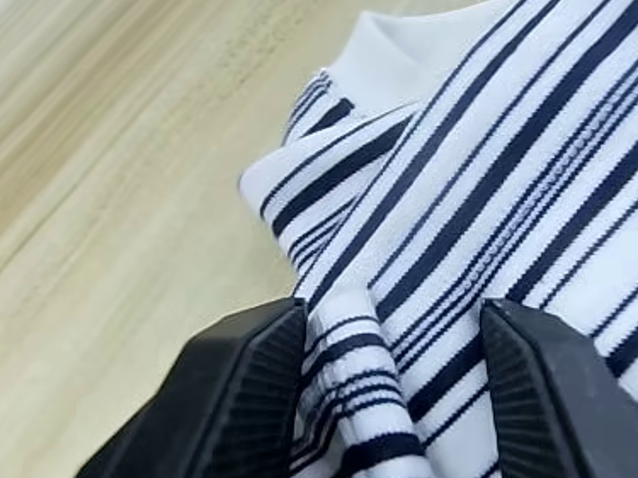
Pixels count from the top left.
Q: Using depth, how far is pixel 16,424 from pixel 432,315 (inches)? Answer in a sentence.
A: The segment joining pixel 16,424 and pixel 432,315 has a length of 4.1 inches.
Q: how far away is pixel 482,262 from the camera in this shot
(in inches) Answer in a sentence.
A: Along the camera's viewing axis, pixel 482,262 is 3.9 inches out.
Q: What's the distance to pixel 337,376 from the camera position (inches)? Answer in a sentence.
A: The estimated depth of pixel 337,376 from the camera is 3.6 inches.
